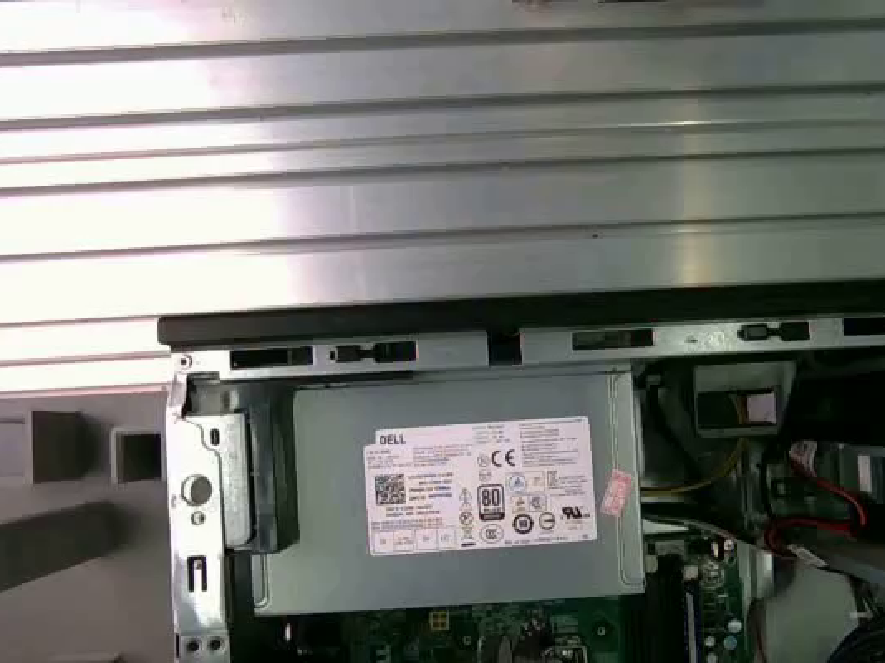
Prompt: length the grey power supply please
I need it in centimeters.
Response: 11.1

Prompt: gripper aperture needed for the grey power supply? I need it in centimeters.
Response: 7.8

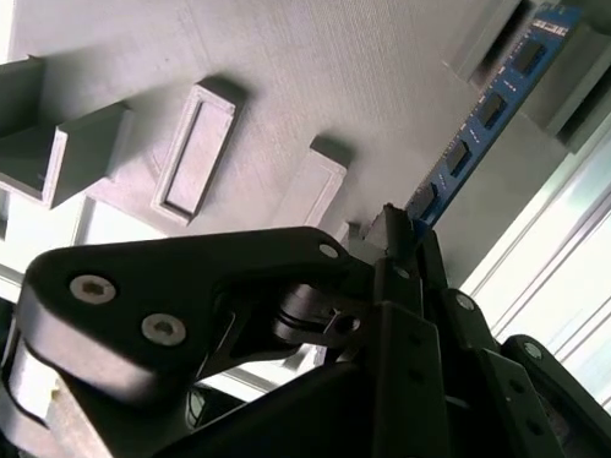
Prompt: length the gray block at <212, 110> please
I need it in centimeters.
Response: 5.8

